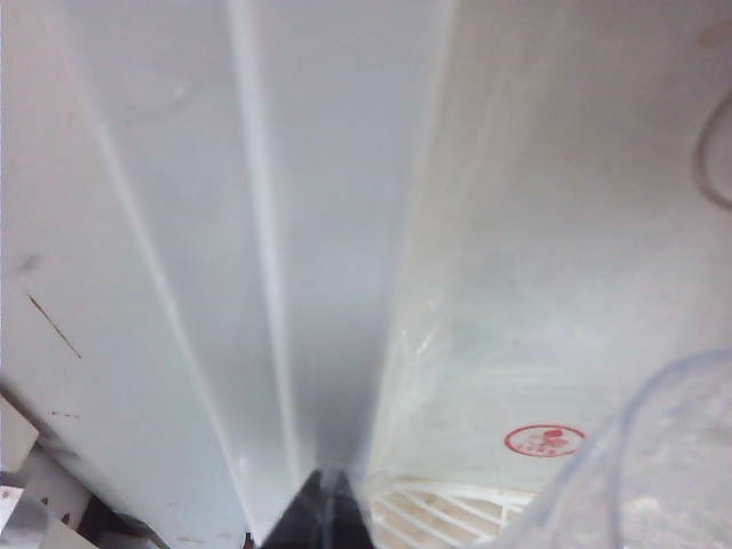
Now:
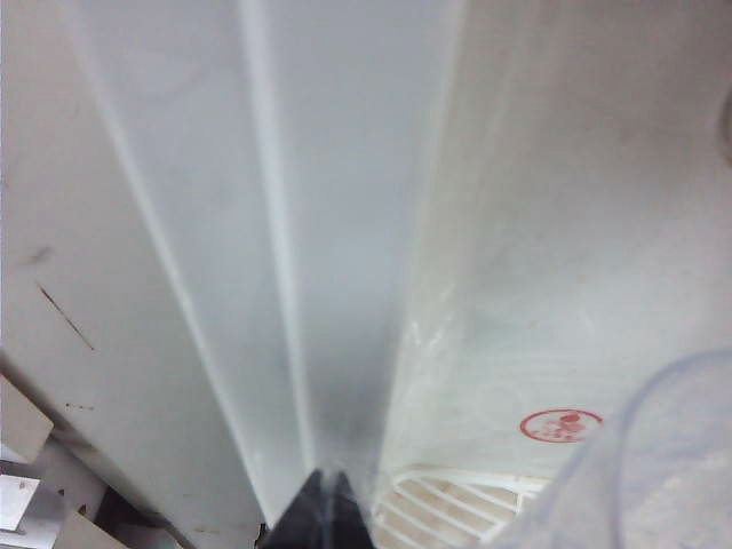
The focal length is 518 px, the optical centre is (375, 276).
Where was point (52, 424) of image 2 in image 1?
[37, 433]
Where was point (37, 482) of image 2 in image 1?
[20, 491]
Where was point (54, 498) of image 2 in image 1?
[37, 507]
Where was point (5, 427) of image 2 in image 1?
out of view
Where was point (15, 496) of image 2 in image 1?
out of view
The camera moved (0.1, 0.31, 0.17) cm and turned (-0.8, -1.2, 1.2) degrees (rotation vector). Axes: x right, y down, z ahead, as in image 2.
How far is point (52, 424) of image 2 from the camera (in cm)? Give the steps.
In image 1: (37, 433)
Lens distortion: small
With the camera's turn undone = (37, 433) rotated by (0.8, 1.2, -1.2) degrees = (57, 430)
Parallax in y = 430 − 424 = 6 px, too small to triangulate
Estimated depth ≈ 23.5 cm
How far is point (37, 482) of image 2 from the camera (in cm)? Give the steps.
In image 1: (20, 491)
Lens distortion: small
With the camera's turn undone = (20, 491) rotated by (0.8, 1.2, -1.2) degrees = (42, 487)
Parallax in x = 42 − 37 = 5 px, too small to triangulate
Estimated depth ≈ 22.5 cm
